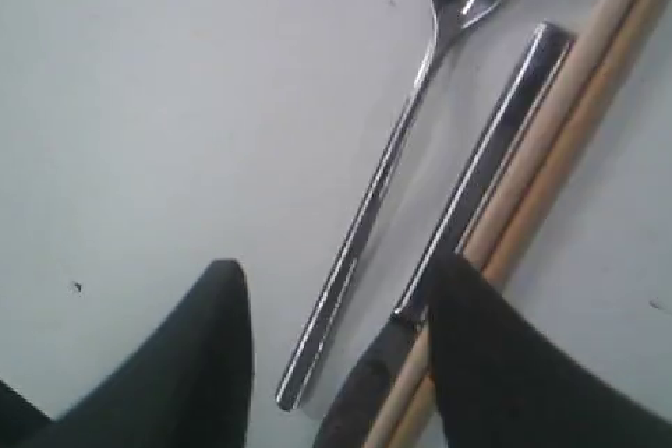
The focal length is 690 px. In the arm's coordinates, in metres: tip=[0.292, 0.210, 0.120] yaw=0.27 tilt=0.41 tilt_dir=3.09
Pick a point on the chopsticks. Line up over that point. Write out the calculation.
Chopsticks: at (586, 101)
Going straight down, the gripper lands at: (454, 188)
Gap right in the picture ~ 0.038 m
Gap up in the picture ~ 0.032 m
Picture right, in the arm's axes = (cos(yaw), sin(yaw)) = (cos(0.27), sin(0.27)) = (0.964, 0.267)
Picture up, in the arm's axes = (-sin(yaw), cos(yaw)) = (-0.267, 0.964)
Move = gap right * picture right + gap up * picture up = 0.038 * (0.964, 0.267) + 0.032 * (-0.267, 0.964) = (0.028, 0.041) m
Target = tip + move = (0.292, 0.210) + (0.028, 0.041) = (0.320, 0.251) m
Distance to move = sqrt(0.028**2 + 0.041**2) = 0.050 m
Lined up before moving (within 0.02 m)? 0.050 >= 0.02, so no
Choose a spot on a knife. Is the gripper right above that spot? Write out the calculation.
Knife: at (477, 183)
Going straight down, the gripper lands at: (454, 188)
Gap right in the picture ~ 0.007 m
Gap up in the picture ~ 0.002 m
Picture right, in the arm's axes = (cos(yaw), sin(yaw)) = (cos(0.27), sin(0.27)) = (0.964, 0.267)
Picture up, in the arm's axes = (-sin(yaw), cos(yaw)) = (-0.267, 0.964)
Move = gap right * picture right + gap up * picture up = 0.007 * (0.964, 0.267) + 0.002 * (-0.267, 0.964) = (0.006, 0.004) m
Target = tip + move = (0.292, 0.210) + (0.006, 0.004) = (0.298, 0.214) m
Distance to move = sqrt(0.006**2 + 0.004**2) = 0.007 m
Lined up (within 0.02 m)? 0.007 < 0.02, so yes
